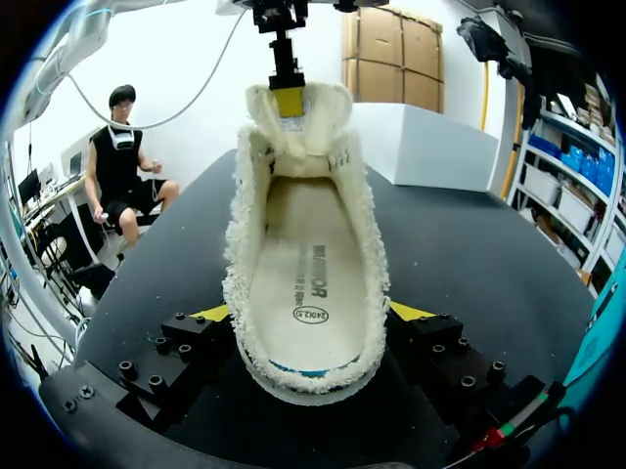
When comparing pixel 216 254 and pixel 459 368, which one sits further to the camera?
pixel 216 254

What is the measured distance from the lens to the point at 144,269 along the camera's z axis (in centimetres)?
14.4

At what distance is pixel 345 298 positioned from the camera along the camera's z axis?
0.348ft

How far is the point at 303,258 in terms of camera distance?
134mm

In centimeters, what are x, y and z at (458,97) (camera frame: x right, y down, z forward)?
(108.2, -99.8, 100.2)

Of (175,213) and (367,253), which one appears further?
(175,213)

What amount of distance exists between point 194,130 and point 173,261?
5.182 feet

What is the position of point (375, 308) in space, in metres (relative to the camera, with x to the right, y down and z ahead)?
(0.025, 0.032, 0.078)

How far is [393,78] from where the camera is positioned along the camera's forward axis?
106.3 cm

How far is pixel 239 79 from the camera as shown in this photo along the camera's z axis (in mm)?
1113

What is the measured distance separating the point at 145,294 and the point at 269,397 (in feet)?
0.415

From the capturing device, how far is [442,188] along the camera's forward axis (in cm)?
34.8

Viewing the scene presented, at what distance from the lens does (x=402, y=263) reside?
167mm

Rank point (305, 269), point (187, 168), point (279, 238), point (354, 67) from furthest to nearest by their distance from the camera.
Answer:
point (187, 168)
point (354, 67)
point (279, 238)
point (305, 269)

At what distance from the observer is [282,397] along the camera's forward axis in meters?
0.065

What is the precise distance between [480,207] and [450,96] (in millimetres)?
1477

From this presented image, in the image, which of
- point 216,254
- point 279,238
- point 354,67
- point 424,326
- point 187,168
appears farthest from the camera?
point 187,168

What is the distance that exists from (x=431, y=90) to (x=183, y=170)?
6.846 ft

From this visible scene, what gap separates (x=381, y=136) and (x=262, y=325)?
37.6 centimetres

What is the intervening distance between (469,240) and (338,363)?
225mm

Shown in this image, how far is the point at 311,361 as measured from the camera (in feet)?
0.237

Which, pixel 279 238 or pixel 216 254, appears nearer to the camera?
pixel 279 238

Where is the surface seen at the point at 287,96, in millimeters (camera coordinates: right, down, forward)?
(-16, -86, 110)
